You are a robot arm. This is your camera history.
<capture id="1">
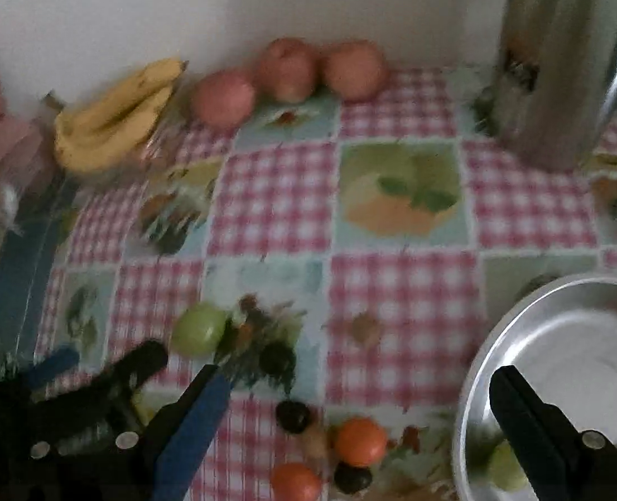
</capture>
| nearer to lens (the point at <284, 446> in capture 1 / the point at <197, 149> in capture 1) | point at <284, 446> in capture 1 |
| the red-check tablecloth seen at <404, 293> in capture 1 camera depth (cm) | 25.9 |
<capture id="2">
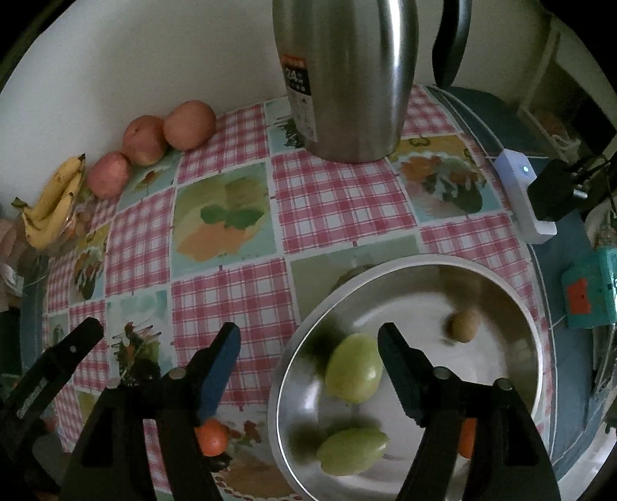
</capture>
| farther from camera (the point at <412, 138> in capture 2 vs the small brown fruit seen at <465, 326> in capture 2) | point at <412, 138> in capture 2 |
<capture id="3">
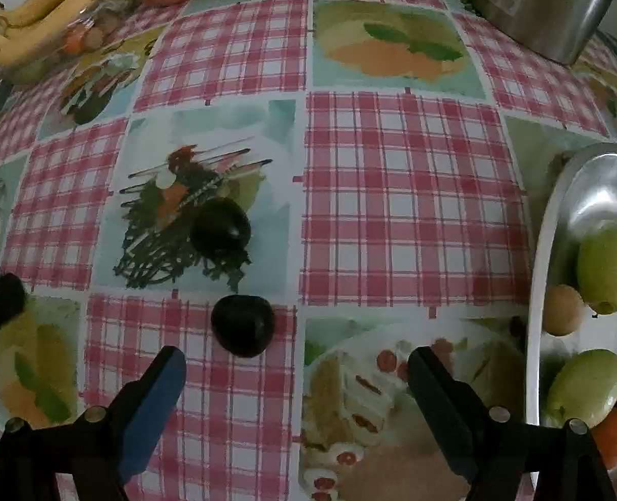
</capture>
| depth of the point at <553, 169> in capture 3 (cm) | 14.6 |
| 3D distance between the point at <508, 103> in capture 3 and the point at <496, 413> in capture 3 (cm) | 18.9 |
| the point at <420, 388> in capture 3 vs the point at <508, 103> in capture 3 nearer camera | point at <420, 388> in capture 3 |
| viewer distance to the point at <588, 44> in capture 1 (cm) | 14.9 |
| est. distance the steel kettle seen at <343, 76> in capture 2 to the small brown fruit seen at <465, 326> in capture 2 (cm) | 21.5 |
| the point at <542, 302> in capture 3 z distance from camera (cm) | 9.8 |
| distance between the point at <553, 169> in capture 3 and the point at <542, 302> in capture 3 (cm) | 10.5 |
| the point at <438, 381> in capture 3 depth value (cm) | 8.3 |
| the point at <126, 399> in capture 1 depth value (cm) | 11.7 |
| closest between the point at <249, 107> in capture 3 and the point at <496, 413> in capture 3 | point at <496, 413> in capture 3 |
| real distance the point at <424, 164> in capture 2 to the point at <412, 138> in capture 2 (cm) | 4.5 |
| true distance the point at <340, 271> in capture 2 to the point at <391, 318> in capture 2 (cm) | 5.7 |
